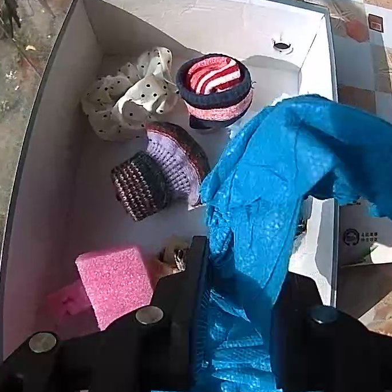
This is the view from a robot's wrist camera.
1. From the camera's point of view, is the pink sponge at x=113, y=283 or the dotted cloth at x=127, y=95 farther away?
The dotted cloth
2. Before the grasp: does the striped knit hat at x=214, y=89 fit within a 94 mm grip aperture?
Yes
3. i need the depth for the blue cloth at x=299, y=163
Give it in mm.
80 mm
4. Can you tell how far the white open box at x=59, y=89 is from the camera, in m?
0.240 m
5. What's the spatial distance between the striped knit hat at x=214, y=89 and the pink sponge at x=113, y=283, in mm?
157 mm
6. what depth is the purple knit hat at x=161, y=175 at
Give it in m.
0.252 m
